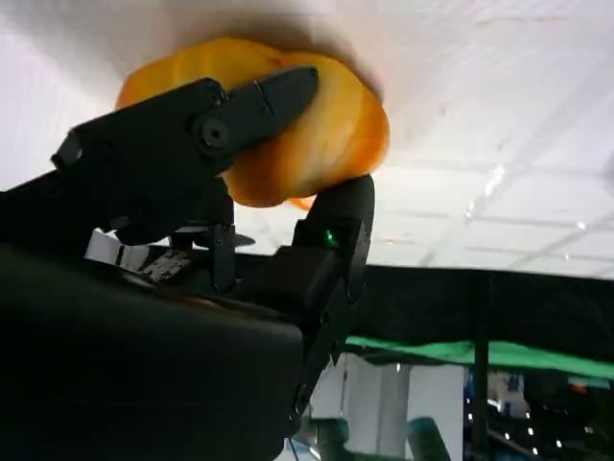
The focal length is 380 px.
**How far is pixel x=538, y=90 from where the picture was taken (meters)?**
0.139

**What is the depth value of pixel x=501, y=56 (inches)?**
5.0

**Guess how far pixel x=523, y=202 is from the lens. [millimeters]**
233

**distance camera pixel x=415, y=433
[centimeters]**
115.2

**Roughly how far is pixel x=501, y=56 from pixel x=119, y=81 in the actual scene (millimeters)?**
153

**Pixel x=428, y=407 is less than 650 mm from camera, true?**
No.

